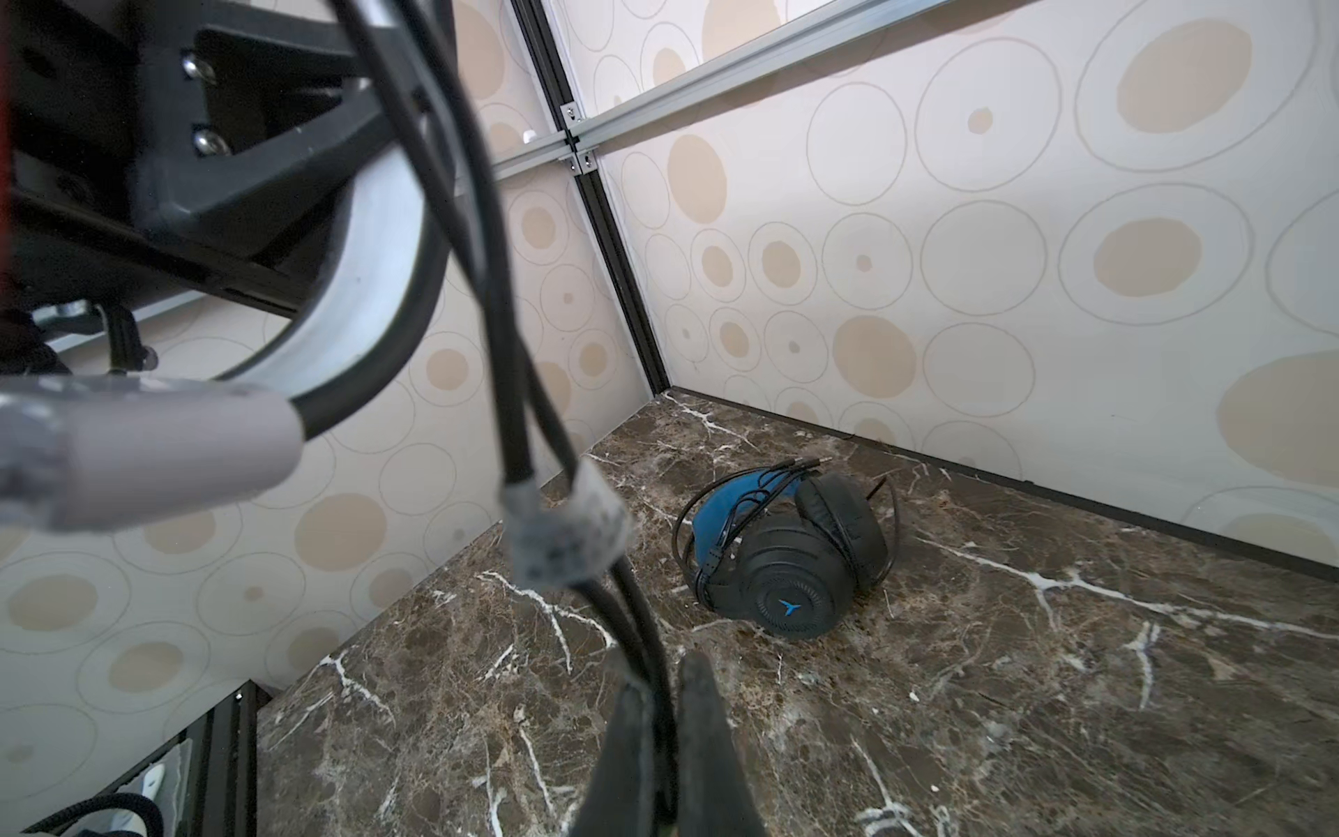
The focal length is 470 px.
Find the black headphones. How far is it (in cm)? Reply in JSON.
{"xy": [816, 556], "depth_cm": 37.8}
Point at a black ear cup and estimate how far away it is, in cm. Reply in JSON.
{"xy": [830, 498], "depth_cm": 41.2}
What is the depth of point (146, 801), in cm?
50.1
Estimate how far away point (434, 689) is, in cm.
50.8
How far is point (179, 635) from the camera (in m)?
0.556
